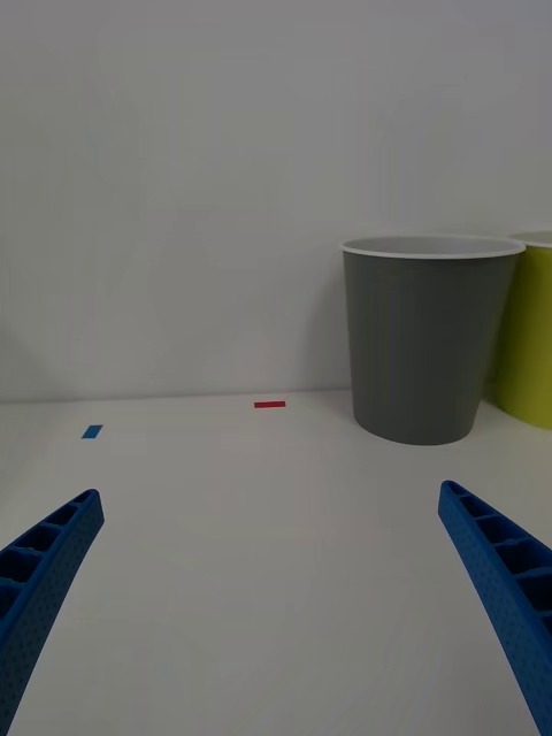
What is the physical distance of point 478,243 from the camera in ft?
1.891

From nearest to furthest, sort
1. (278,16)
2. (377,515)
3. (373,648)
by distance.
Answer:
1. (373,648)
2. (377,515)
3. (278,16)

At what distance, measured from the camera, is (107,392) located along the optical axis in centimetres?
69.2

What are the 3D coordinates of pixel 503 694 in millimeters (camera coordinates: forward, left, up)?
(268, -137, -194)

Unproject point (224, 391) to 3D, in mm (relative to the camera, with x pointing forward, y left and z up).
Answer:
(700, 77, -33)

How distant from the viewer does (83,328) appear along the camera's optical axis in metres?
0.653

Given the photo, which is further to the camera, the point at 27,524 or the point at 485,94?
the point at 485,94

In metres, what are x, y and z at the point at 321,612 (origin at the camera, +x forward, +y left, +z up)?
(0.324, -0.034, -0.174)

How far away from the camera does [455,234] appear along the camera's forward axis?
0.626 metres

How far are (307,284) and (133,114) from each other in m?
0.307

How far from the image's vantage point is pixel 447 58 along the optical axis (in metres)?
0.545

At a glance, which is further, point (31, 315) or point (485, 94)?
point (31, 315)

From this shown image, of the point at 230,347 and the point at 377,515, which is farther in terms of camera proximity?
the point at 230,347

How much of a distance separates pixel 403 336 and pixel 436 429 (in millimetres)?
126

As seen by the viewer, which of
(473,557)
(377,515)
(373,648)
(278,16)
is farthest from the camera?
(278,16)

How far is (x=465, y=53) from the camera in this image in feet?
1.785

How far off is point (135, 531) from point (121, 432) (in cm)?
21.2

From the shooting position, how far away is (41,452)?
0.557 meters

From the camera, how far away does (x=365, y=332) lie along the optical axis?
52.9cm

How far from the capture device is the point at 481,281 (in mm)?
454

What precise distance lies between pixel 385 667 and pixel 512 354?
0.435m

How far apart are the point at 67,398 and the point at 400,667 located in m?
0.591

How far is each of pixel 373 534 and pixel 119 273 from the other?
0.469 metres
